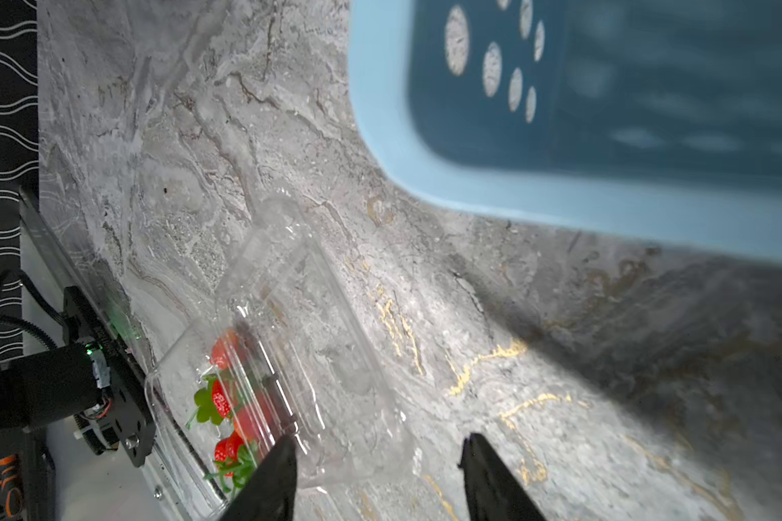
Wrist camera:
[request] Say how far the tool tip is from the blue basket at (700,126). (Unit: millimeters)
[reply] Around 120 millimeters, I'd say.
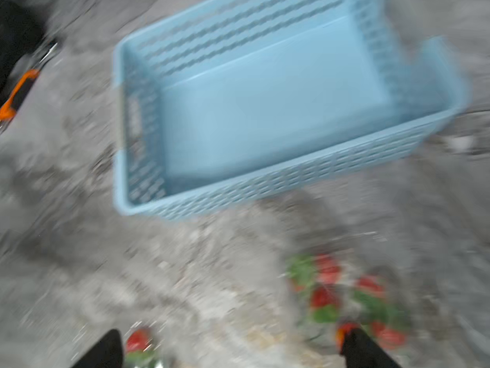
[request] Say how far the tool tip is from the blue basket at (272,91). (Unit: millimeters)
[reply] Around 310 millimeters, I'd say.
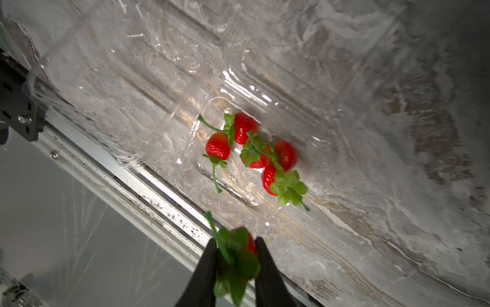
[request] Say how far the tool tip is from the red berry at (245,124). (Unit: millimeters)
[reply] Around 95 millimeters, I'd say.
